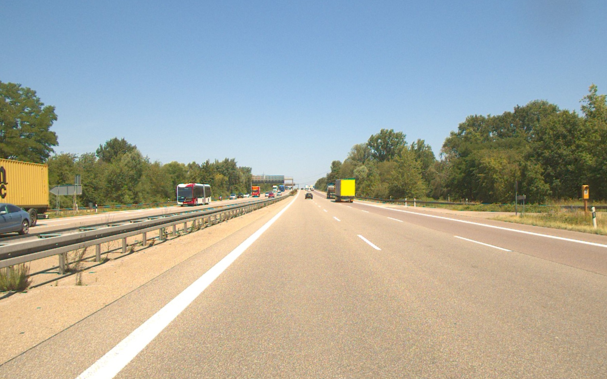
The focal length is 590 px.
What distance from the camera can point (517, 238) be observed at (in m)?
20.9

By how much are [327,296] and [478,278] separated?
11.9 ft

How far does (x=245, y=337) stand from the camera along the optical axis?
6.34 m

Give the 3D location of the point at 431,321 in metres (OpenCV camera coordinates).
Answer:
(1.55, 1.53, 7.07)

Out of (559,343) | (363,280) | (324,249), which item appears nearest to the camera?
(559,343)

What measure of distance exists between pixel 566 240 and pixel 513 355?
16686mm

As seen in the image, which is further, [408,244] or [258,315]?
[408,244]

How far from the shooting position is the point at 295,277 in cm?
1095

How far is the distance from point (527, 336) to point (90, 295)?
6174mm

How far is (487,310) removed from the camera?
7853mm

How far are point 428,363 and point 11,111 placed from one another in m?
85.4

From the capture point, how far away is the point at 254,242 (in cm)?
1890

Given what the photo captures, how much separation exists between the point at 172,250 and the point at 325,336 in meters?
10.6

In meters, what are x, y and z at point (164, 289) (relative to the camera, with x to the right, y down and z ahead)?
(-2.23, 1.53, 9.48)

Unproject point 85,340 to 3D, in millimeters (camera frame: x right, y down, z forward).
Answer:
(-2265, 1500, 6150)

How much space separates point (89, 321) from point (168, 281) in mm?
3252

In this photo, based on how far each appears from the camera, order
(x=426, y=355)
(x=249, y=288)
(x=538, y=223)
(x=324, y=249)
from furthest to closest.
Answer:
(x=538, y=223)
(x=324, y=249)
(x=249, y=288)
(x=426, y=355)

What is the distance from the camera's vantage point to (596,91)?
69.4 meters

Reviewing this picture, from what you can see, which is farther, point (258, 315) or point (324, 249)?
point (324, 249)

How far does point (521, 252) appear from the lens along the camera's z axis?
1602 cm

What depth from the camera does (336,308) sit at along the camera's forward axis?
7.91 m

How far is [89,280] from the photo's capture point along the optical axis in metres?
10.5

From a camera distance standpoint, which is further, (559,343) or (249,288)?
(249,288)
